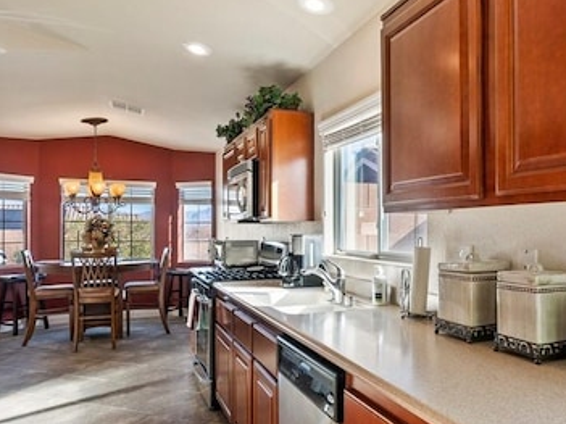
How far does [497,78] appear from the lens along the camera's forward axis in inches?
47.2

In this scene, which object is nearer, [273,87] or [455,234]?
[455,234]

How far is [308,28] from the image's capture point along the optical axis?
2995mm

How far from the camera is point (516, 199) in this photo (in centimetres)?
116

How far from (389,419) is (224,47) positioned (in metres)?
3.00

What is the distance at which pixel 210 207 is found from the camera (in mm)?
7949

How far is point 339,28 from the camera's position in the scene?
2.89 meters

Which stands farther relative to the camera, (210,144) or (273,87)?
(210,144)

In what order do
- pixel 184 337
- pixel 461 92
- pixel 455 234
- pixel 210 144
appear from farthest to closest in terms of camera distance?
pixel 210 144 → pixel 184 337 → pixel 455 234 → pixel 461 92

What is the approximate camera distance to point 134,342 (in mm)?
5834

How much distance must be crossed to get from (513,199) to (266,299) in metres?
1.74

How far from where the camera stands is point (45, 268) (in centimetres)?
600

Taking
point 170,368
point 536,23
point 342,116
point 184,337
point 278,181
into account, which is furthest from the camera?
point 184,337

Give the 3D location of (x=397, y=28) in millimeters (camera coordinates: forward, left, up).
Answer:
(1710, -424, 668)

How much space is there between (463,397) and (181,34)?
10.4 feet

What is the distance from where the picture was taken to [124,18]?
3390mm

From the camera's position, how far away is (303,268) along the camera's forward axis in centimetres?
357

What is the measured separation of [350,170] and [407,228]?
0.85 meters

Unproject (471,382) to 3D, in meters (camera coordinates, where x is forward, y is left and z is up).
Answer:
(1.07, -0.46, -0.41)

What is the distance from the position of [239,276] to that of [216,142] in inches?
156

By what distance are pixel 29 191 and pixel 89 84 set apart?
9.76 ft

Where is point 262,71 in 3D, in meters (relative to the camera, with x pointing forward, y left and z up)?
(3.95, 0.14, 1.13)
